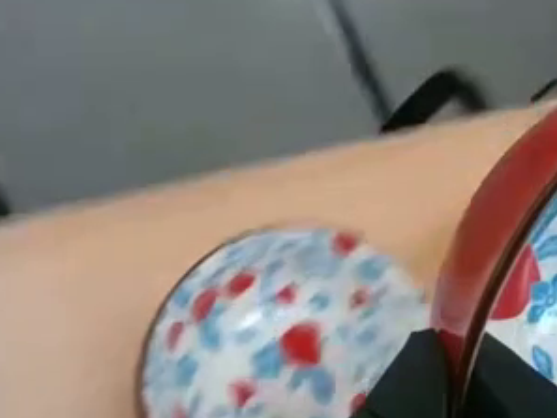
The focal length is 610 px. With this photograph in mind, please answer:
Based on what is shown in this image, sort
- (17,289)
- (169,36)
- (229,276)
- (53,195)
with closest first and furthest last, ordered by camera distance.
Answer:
(229,276)
(17,289)
(53,195)
(169,36)

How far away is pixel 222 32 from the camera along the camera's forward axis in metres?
1.65

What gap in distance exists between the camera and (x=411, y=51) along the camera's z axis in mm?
1857

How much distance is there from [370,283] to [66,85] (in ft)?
4.34

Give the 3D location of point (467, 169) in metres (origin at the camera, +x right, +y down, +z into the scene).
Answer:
(0.123, -0.026, 0.384)

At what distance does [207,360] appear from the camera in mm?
244

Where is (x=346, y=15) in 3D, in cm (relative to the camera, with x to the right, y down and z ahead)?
(20.4, -56.5, 182.4)

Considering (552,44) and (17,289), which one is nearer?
(17,289)

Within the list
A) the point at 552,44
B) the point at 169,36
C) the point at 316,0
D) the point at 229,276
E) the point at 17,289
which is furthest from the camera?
the point at 552,44

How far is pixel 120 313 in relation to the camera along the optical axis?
0.915 ft

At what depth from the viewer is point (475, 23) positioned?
201.5 centimetres

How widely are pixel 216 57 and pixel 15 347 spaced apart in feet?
4.64

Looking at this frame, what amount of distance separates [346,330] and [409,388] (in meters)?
0.19

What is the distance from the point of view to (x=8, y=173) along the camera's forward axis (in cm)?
132.4

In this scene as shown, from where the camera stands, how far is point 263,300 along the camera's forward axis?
254 mm

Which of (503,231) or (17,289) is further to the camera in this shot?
(17,289)

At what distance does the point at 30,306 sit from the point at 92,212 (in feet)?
0.16

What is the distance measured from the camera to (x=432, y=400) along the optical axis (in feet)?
0.24

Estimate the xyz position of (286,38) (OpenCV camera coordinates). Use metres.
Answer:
(0.028, -0.459, 1.708)

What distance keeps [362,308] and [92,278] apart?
0.12m

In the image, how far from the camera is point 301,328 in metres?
0.26

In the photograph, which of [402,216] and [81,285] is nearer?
[81,285]

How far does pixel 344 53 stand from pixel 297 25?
0.485 ft
